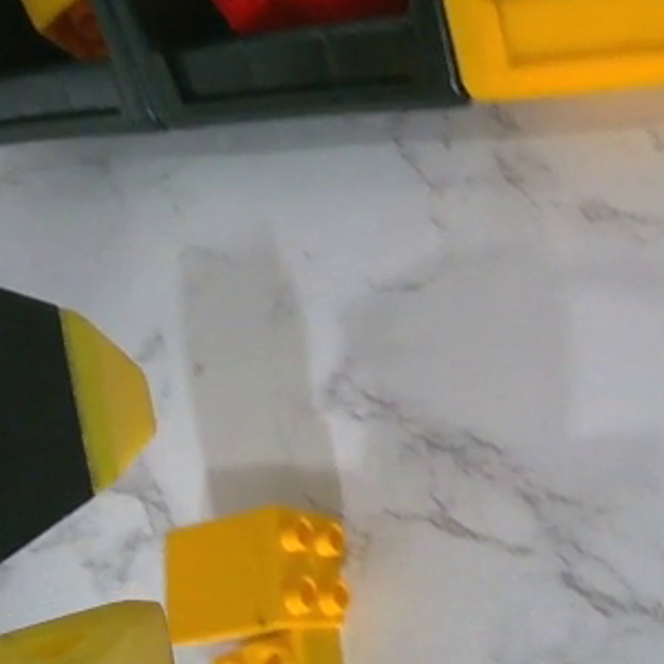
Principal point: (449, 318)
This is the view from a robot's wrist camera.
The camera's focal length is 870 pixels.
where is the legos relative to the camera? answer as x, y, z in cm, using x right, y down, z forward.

(-5.1, 6.7, 22.9)

